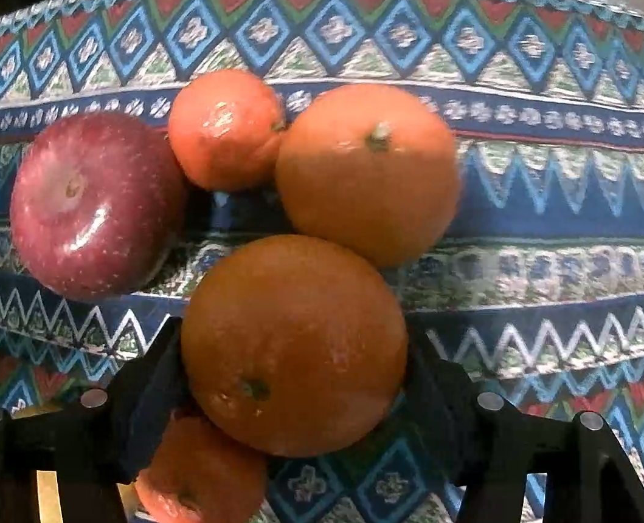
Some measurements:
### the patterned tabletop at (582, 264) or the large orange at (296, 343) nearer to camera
large orange

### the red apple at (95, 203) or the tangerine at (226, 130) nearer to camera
red apple

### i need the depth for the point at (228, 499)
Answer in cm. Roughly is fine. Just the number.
10

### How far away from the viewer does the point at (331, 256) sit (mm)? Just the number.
95

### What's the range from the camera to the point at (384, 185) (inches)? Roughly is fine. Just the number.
4

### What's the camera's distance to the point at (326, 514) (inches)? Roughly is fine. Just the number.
5

